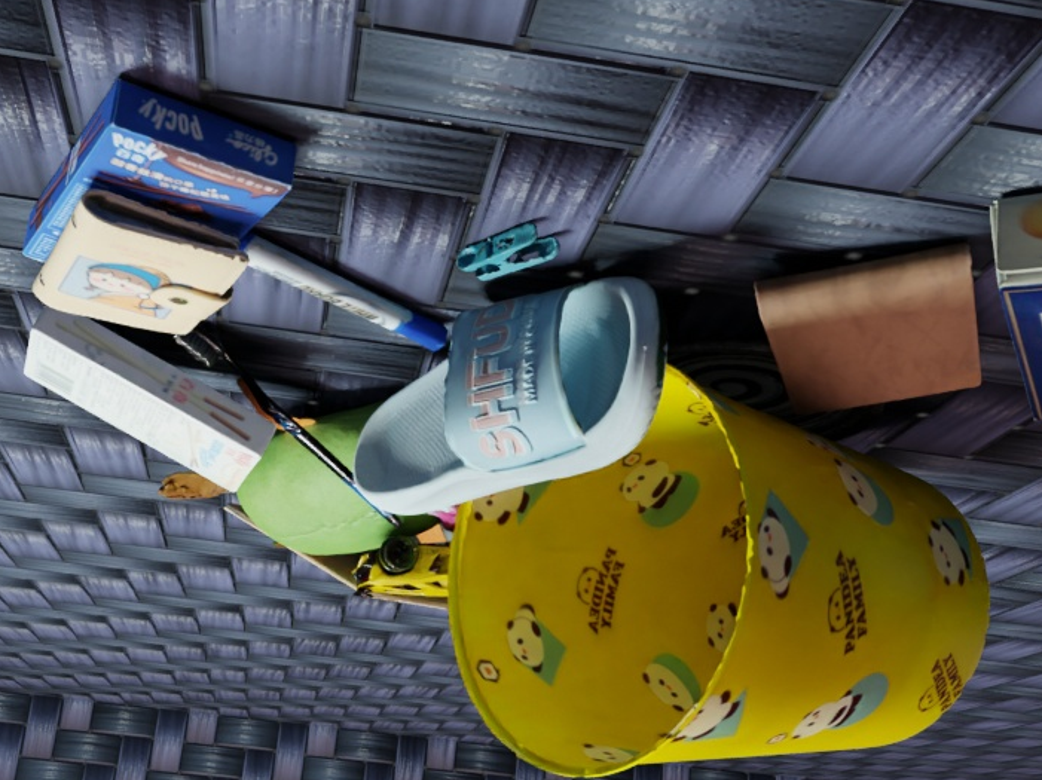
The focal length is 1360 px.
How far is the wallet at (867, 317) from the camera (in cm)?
69.8
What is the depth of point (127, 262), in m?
0.659
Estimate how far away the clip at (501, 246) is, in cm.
68.5
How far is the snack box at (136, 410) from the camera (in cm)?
85.6
